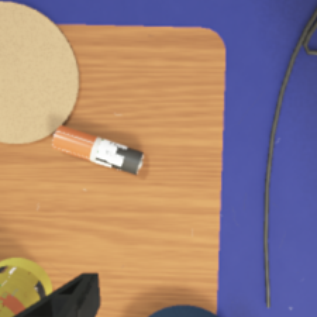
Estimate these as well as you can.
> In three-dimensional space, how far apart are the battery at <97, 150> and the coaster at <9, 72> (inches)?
Around 3.4 in, point to point.
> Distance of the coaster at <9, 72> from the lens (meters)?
It's about 0.375 m away.
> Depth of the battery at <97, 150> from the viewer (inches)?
Somewhere near 14.5 in.
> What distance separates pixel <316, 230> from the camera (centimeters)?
Roughly 38.4 cm from the viewpoint.
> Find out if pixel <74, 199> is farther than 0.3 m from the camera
yes
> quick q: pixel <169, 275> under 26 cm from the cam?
no
